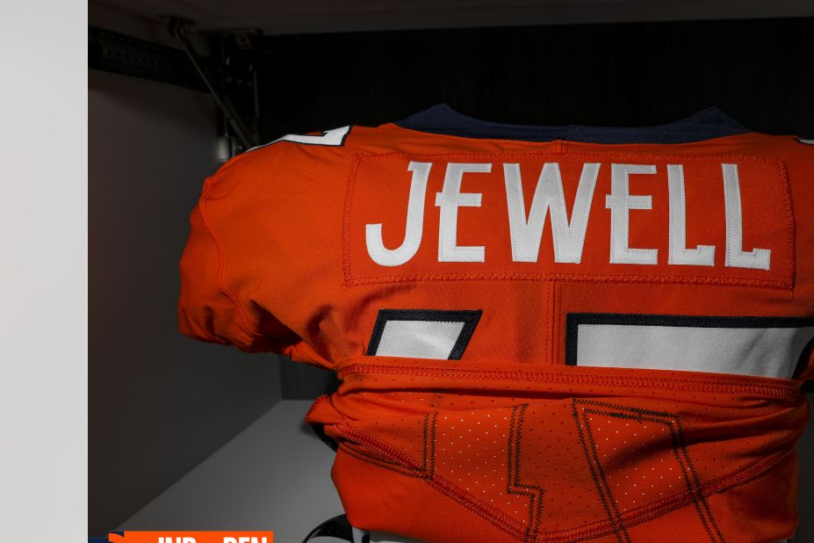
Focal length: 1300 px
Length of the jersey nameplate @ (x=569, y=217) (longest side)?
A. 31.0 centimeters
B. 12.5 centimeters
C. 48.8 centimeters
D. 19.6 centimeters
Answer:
A
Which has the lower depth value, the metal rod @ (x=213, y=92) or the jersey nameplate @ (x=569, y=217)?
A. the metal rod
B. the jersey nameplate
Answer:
B
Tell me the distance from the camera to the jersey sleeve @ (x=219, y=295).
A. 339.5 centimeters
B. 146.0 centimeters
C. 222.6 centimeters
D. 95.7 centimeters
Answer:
D
